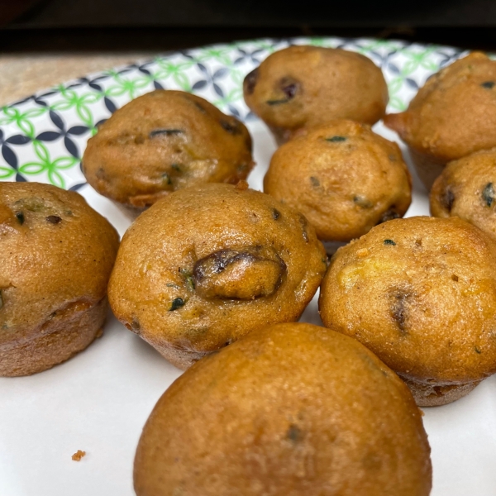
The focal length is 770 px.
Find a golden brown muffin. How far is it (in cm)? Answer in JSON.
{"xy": [212, 269], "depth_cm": 16.3}
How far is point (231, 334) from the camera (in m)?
0.165
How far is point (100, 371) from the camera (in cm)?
18.5
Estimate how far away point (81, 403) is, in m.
0.178
